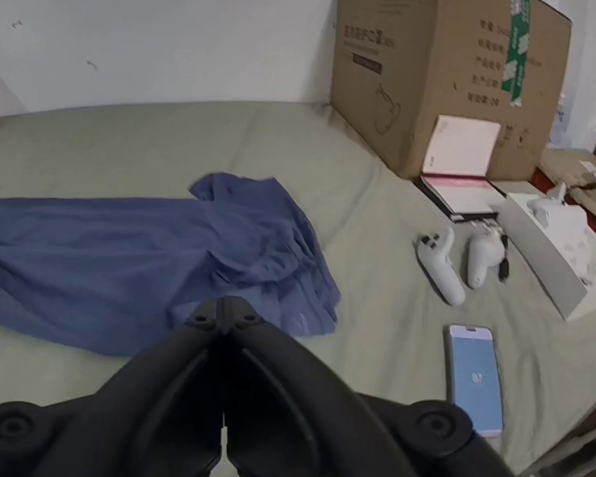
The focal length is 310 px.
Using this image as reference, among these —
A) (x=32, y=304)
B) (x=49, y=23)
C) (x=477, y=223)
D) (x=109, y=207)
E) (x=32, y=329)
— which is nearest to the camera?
(x=32, y=329)

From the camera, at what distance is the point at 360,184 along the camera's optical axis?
626 mm

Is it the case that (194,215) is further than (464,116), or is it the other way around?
(464,116)

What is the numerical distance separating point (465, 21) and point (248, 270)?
0.626 m

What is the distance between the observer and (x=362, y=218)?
534 millimetres

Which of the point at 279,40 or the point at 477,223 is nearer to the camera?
the point at 477,223

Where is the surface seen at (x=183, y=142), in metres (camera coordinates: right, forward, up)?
(-0.281, 0.688, 0.235)

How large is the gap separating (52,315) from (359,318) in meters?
0.370

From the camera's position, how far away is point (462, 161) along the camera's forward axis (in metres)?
0.677

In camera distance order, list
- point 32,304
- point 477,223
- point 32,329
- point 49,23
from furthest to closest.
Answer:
point 49,23, point 477,223, point 32,304, point 32,329

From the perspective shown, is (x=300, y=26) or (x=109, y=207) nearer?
(x=109, y=207)

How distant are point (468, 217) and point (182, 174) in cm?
58.3

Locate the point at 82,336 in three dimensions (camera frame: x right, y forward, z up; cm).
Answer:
(-22.7, 27.3, -12.2)

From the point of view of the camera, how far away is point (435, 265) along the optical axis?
0.435 meters

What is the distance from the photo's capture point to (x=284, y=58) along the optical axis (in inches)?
38.65

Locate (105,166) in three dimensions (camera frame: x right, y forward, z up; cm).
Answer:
(-41.6, 55.7, 14.6)

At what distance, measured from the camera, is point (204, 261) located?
1.136 ft

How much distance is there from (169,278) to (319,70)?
1004mm

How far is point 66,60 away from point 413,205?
4.038 ft

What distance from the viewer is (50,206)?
1.380 feet

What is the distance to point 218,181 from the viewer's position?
0.526m

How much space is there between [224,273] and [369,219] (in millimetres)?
289

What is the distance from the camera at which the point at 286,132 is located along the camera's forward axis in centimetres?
80.5
